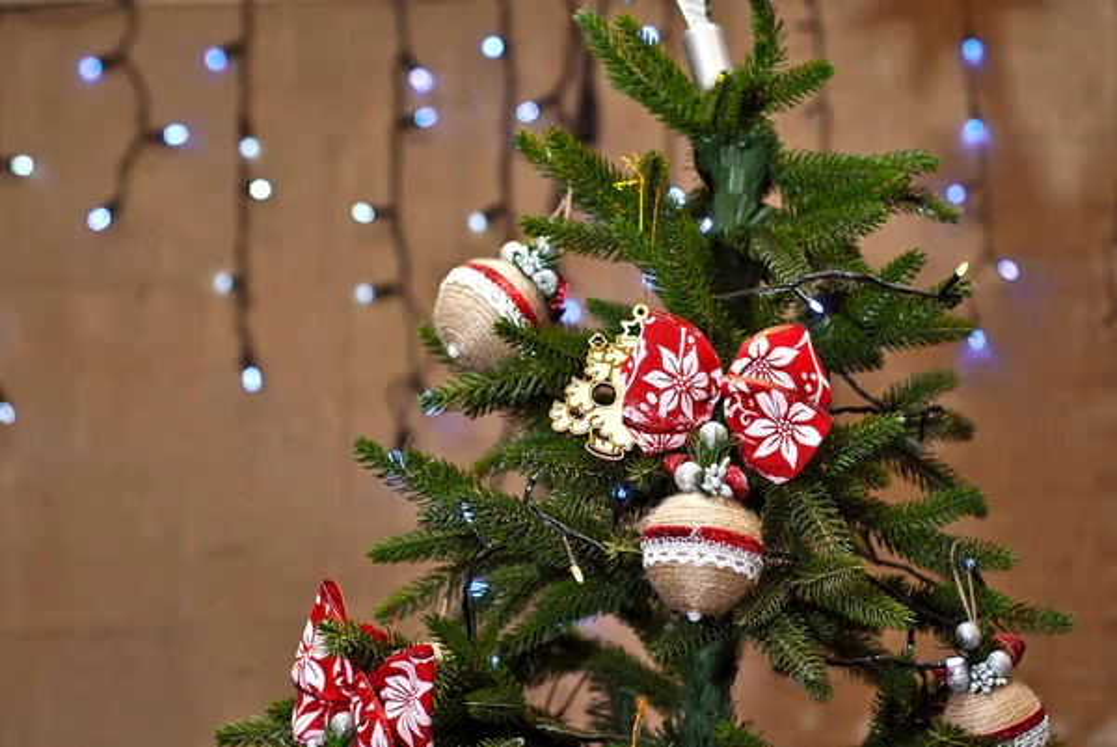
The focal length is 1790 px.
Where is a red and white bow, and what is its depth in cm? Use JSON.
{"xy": [747, 390], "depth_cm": 113.9}
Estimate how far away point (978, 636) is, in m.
1.176
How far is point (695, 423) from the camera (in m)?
1.166
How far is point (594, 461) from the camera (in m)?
1.213
